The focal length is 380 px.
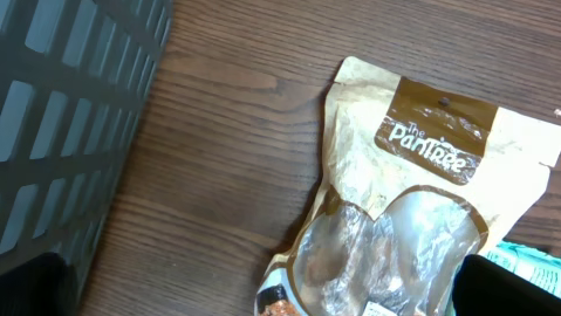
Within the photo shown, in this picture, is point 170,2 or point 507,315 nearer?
point 507,315

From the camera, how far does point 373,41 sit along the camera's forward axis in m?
0.303

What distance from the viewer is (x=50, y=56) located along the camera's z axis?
13.9 centimetres

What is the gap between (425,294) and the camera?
27.6cm

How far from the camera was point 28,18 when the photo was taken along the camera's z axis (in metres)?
0.118

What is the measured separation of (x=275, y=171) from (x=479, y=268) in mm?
219

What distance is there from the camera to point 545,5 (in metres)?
0.308

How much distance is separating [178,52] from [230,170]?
0.341ft

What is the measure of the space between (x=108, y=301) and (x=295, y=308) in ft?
0.495

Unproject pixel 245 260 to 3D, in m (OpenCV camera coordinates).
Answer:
(-0.028, 0.081, 0.303)

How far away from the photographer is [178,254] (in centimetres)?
30.1

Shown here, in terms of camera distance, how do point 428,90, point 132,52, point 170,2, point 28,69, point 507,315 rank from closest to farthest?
point 507,315, point 28,69, point 132,52, point 170,2, point 428,90

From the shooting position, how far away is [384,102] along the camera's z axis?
0.274m

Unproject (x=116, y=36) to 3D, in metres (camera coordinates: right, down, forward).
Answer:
(-0.087, -0.064, 0.193)

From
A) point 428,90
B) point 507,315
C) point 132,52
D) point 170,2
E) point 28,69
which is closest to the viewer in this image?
point 507,315

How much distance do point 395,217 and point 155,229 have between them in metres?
0.182

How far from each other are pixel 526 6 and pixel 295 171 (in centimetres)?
22.4

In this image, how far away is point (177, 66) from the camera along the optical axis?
0.298 m

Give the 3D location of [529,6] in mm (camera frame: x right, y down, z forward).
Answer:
(196, -120, 308)

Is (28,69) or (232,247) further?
(232,247)

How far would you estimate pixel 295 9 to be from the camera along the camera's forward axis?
301mm

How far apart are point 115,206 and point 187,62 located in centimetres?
13.0
